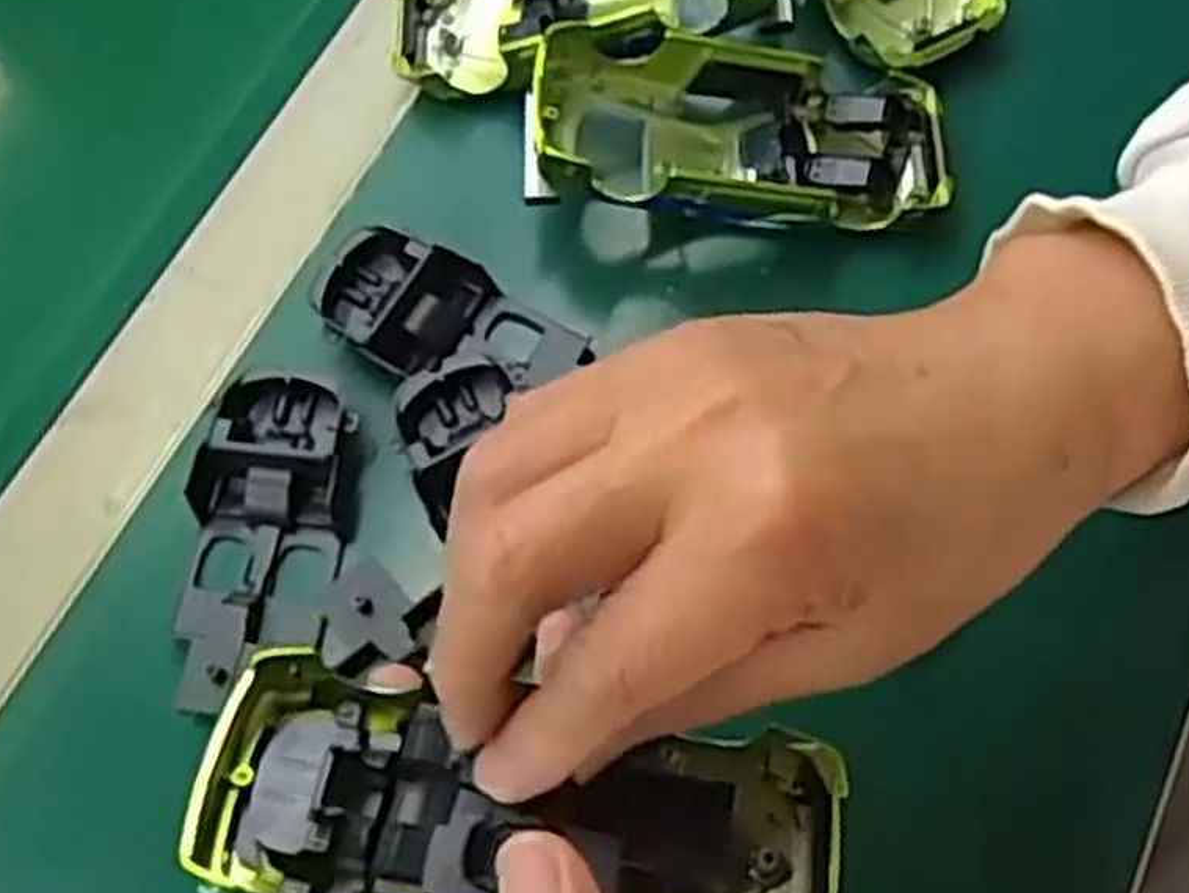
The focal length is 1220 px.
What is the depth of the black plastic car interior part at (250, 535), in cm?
35.8
